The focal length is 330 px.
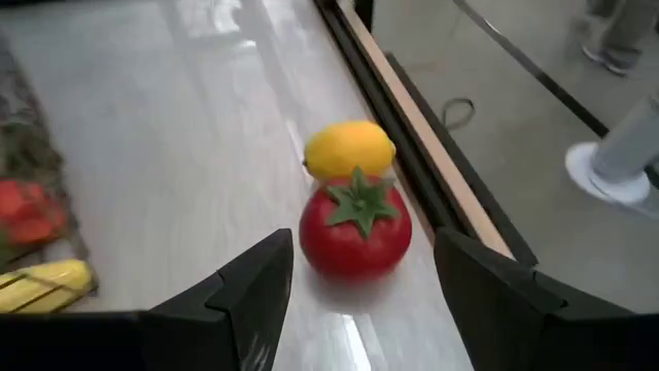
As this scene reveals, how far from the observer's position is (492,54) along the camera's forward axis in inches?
71.19

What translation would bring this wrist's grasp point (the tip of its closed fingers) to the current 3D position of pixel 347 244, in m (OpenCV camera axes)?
(-0.003, 0.013, 0.076)

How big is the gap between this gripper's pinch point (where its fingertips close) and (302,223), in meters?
0.10

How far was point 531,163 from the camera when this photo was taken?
137.0cm

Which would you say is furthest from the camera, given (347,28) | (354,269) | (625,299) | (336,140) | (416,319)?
(625,299)

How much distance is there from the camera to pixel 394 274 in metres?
0.23

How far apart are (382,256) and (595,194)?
142.6 cm

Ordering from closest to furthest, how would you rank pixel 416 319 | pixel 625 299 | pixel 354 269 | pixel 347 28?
pixel 354 269
pixel 416 319
pixel 347 28
pixel 625 299

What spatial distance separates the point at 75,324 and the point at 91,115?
14.64 inches

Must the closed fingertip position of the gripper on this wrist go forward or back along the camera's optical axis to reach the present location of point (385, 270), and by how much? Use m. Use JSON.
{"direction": "forward", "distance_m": 0.084}

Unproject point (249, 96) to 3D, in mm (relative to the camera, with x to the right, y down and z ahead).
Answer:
(-86, -94, 344)

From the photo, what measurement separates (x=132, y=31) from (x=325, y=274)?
1.353 feet

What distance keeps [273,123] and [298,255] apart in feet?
0.46

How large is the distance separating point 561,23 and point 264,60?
2321 mm

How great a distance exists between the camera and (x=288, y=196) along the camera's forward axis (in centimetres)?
27.2

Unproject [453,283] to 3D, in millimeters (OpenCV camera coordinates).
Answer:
(33, 27, 93)

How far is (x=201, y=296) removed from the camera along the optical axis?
64mm

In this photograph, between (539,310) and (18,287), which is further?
(18,287)

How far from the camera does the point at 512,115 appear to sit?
1532mm

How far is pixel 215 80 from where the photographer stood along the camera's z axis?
0.36 meters

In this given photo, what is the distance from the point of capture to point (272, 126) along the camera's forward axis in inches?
12.56

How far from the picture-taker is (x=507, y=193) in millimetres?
1289

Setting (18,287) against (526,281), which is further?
(18,287)

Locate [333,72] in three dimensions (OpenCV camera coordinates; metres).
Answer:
(-0.001, -0.125, 0.364)

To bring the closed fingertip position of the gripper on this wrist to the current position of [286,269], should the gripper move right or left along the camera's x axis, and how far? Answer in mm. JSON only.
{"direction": "left", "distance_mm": 24}

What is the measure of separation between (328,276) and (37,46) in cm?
45.9

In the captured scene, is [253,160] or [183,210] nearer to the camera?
[183,210]
